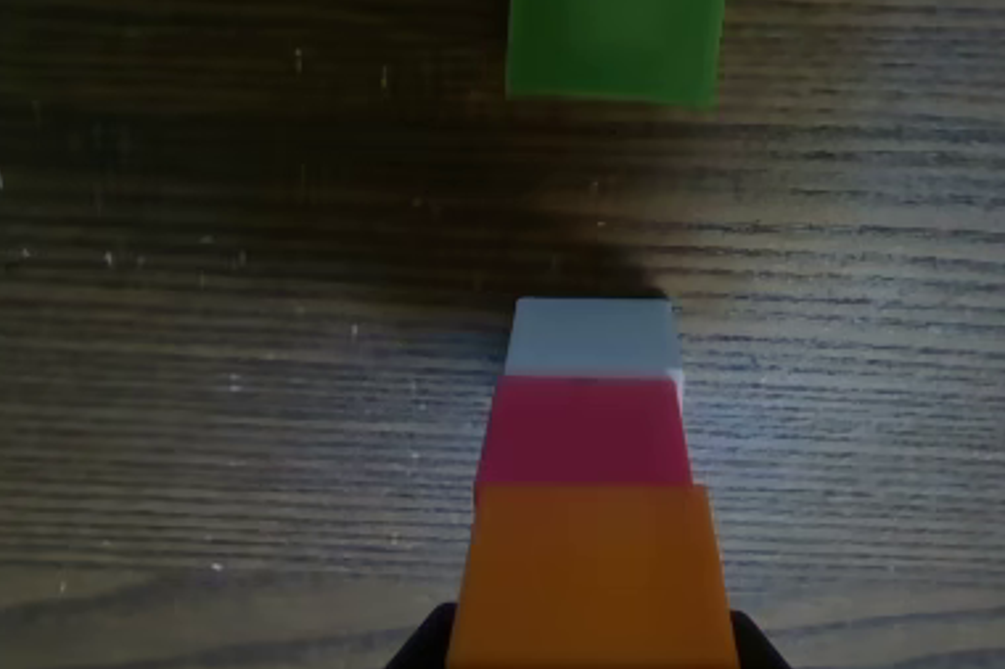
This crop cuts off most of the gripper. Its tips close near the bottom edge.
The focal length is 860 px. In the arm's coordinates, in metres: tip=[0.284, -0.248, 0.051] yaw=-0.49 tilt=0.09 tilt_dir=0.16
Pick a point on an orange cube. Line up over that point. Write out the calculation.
Orange cube: pixel (588, 662)
Going straight down, the gripper lands at: (581, 662)
Offset right in the image ≈ 0.000 m
Offset up in the image ≈ 0.015 m
Image right, in the arm's axes = (cos(yaw), sin(yaw)) = (cos(-0.49), sin(-0.49)) = (0.882, -0.471)
Image up, in the arm's axes = (-sin(yaw), cos(yaw)) = (0.471, 0.882)
Move = offset right × image right + offset up × image up = 0.000 × (0.882, -0.471) + 0.015 × (0.471, 0.882) = (0.007, 0.013) m
Target = tip + move = (0.284, -0.248) + (0.007, 0.013) = (0.291, -0.235) m
Distance to move = √(0.007² + 0.013²) = 0.015 m
Lined up to begin with (within 0.02 m)? 0.015 < 0.02, so yes
